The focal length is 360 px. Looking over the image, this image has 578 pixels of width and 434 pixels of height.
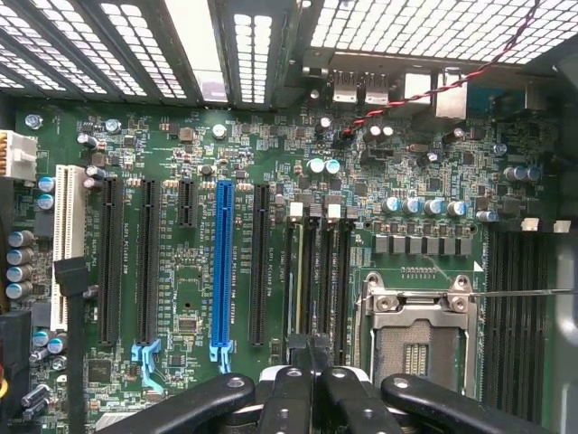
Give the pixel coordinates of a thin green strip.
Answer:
(293, 272)

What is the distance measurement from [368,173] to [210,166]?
0.093 meters

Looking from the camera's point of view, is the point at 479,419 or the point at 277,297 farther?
the point at 277,297

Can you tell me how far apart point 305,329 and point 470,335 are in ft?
0.336

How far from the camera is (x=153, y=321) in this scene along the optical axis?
0.198 m

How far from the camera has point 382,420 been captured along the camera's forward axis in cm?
8.1

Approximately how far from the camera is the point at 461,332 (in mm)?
215

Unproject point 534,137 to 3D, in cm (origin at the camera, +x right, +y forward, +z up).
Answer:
(15.6, 22.3, 5.3)

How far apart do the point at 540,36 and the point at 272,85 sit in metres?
0.121

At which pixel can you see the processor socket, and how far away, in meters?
[417, 325], 0.211 meters

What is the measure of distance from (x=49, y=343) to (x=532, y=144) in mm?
306

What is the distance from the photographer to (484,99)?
214 millimetres

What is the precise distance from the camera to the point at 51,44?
13.3 cm

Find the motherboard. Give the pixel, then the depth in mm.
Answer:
(181, 163), 202 mm

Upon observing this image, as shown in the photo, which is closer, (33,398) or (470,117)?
(33,398)

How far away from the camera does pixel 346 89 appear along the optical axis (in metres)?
0.195

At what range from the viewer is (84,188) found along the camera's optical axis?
19.2 centimetres

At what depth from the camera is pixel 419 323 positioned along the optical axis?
0.211 m

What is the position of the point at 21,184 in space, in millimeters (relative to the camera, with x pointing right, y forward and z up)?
(-147, 193, 20)
